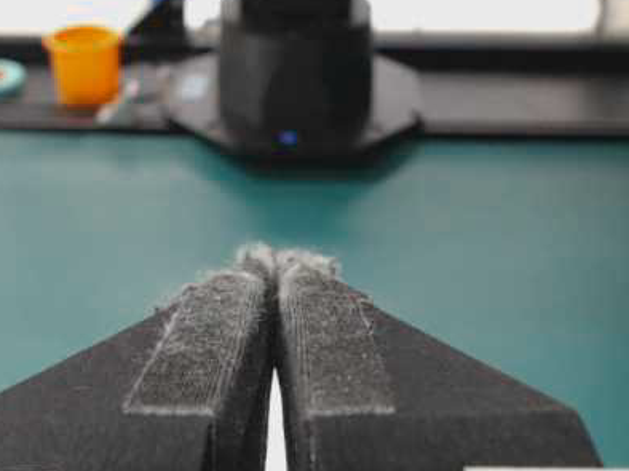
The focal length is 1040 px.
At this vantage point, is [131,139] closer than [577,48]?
Yes

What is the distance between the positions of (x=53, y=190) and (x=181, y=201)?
91 millimetres

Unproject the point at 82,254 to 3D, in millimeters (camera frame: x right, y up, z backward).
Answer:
(-149, -12, -664)

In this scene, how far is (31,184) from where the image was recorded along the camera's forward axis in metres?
0.736

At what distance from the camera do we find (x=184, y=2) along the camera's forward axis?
1.001 metres

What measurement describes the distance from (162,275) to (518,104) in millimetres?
369

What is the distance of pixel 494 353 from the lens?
0.596 meters

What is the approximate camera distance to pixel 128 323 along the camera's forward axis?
60.6cm

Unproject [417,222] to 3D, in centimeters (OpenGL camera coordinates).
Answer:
(7.0, 0.9, -71.3)

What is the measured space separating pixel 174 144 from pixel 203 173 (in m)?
0.049

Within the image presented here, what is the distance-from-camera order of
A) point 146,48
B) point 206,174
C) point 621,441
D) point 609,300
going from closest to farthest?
point 621,441 → point 609,300 → point 206,174 → point 146,48

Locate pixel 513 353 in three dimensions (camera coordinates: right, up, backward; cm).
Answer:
(11.4, -6.8, -59.6)

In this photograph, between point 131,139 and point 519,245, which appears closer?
point 519,245

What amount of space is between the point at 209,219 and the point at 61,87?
20.3 centimetres

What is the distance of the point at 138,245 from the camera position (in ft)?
2.216

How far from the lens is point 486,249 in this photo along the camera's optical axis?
0.687 meters

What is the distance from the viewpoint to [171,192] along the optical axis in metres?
0.735

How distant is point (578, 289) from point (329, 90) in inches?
8.96

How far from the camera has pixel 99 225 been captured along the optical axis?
69.2 cm

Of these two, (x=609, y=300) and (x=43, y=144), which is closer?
(x=609, y=300)

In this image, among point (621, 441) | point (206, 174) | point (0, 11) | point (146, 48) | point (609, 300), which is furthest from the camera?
point (0, 11)

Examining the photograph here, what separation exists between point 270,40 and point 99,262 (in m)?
0.198

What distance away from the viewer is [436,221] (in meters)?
0.716
